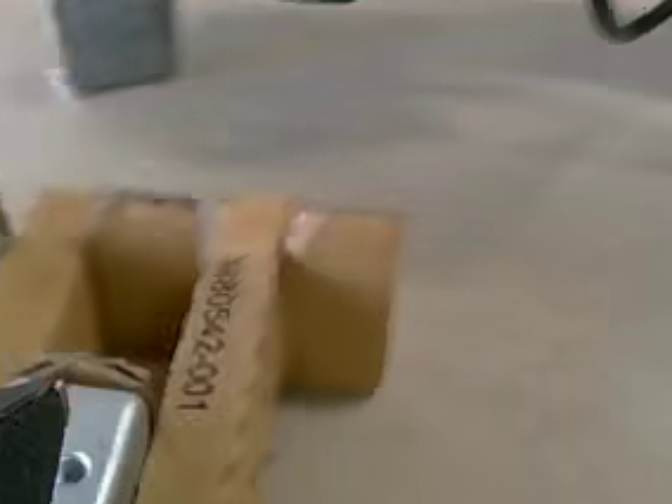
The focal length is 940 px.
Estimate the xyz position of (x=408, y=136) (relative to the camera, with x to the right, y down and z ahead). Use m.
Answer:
(0.022, -0.036, 0.299)

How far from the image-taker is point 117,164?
0.283 meters

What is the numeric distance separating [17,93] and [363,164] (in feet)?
0.388

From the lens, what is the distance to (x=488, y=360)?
22.5 centimetres

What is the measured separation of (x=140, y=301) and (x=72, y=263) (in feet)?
0.063

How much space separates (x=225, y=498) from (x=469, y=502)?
0.062m

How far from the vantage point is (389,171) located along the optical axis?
0.932 feet

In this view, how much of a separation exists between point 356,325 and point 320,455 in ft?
0.098

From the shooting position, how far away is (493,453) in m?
0.204

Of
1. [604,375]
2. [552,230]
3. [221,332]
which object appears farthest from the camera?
[552,230]

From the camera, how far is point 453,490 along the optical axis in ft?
0.640

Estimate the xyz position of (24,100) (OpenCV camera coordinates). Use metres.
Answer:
(-0.102, -0.049, 0.308)

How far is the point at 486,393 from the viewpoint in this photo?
0.217m

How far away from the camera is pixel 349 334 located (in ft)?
0.684

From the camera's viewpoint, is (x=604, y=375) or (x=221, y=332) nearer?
(x=221, y=332)

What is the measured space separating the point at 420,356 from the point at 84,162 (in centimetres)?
12.4

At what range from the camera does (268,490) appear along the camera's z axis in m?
0.194

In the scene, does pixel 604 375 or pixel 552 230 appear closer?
pixel 604 375

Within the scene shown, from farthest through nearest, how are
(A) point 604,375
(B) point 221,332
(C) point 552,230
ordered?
1. (C) point 552,230
2. (A) point 604,375
3. (B) point 221,332

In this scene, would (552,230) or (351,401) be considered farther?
(552,230)

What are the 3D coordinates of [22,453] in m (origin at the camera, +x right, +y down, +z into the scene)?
(-0.030, 0.019, 0.086)

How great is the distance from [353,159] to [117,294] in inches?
4.09

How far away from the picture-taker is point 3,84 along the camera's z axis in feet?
1.034
